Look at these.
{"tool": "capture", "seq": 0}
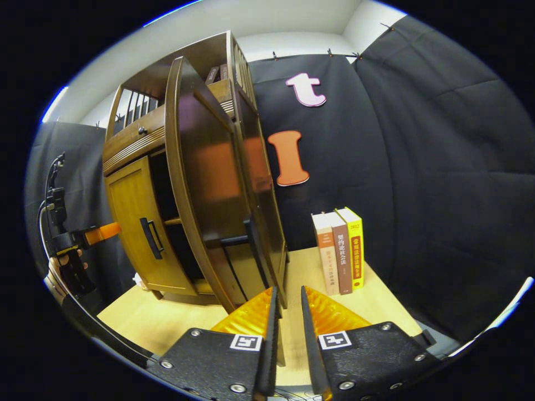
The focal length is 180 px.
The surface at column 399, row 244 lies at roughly 83 cm from the camera.
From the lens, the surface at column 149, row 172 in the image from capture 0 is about 44 cm away.
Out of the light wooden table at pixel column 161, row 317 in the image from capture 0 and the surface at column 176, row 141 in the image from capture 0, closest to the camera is the surface at column 176, row 141 in the image from capture 0.
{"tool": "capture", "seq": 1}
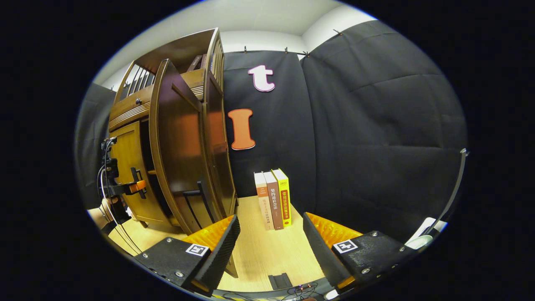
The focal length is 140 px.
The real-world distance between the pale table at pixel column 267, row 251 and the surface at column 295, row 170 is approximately 73 cm.
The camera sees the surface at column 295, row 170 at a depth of 103 cm.
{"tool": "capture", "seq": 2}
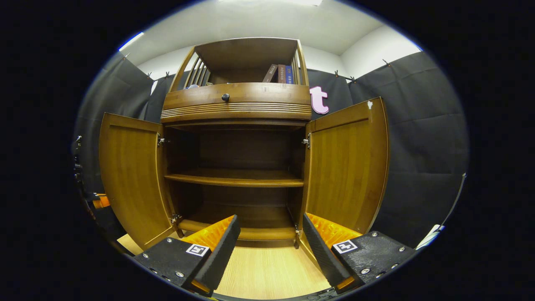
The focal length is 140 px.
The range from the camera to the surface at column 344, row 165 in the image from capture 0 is 88 cm.
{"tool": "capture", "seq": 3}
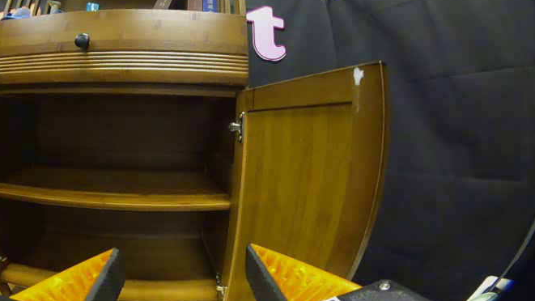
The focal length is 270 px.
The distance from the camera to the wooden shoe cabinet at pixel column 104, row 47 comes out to 33 cm.
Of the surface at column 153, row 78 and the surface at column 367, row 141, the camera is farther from the surface at column 153, row 78.
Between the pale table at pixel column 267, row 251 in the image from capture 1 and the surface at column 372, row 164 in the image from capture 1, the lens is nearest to the pale table at pixel column 267, row 251 in the image from capture 1.
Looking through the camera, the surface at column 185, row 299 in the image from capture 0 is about 61 cm away.
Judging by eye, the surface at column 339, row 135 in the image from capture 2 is 27 cm from the camera.
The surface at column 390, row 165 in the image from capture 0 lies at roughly 83 cm from the camera.
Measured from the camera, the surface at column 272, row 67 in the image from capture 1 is 94 cm away.
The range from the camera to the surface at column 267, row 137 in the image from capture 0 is 92 cm.
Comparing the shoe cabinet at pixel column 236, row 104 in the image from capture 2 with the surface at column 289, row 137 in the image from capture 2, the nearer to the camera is the shoe cabinet at pixel column 236, row 104 in the image from capture 2.
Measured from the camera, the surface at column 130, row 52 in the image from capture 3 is 35 cm away.
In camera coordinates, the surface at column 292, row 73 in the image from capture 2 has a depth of 64 cm.
